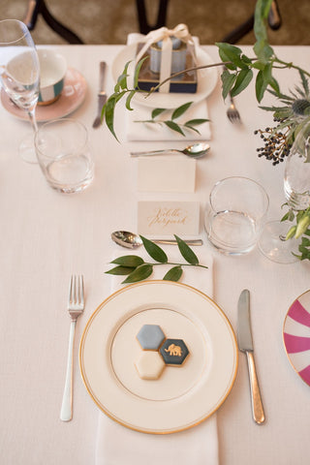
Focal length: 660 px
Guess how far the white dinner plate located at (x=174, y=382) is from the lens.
Around 106.6 cm.
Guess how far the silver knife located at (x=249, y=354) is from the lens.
Around 110.4 cm.
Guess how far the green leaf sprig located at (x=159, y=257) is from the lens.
Around 119.4 cm.
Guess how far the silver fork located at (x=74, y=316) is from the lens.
Around 114.3 cm.
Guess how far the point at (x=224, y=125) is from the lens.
Around 142.0 cm.
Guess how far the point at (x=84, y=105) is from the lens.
Around 146.2 cm.
